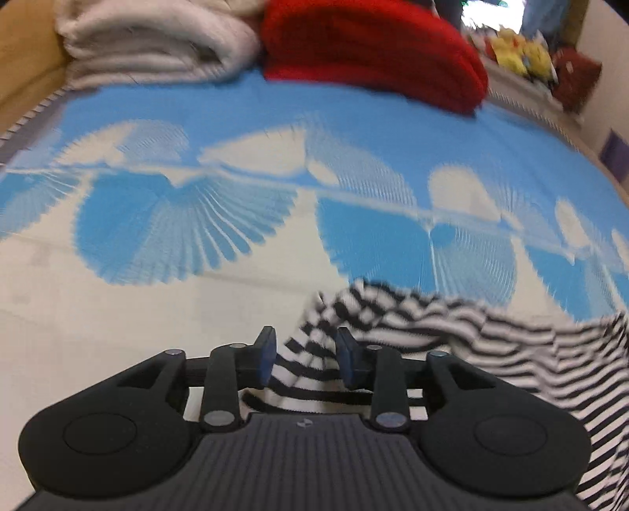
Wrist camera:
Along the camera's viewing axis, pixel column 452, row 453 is 0.045 m out.
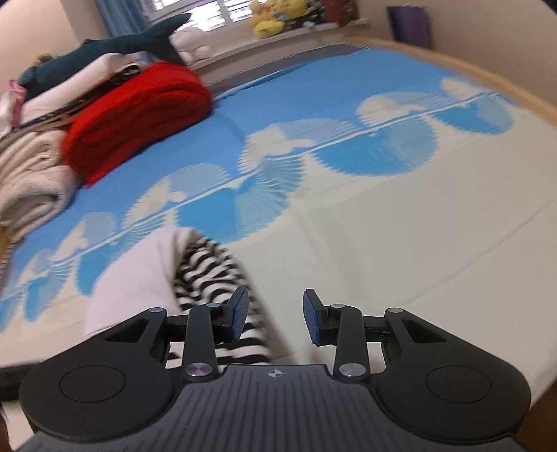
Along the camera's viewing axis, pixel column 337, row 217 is 0.354 m out.
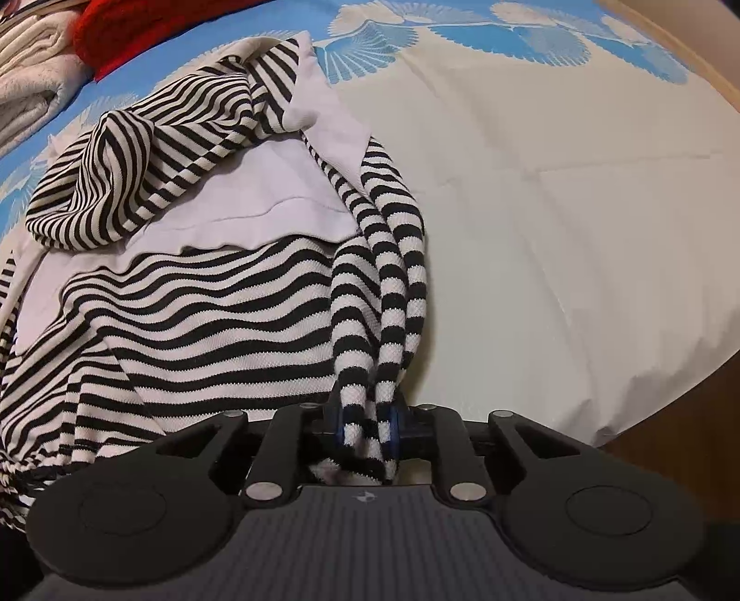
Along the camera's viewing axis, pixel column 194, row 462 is 0.061 m out.
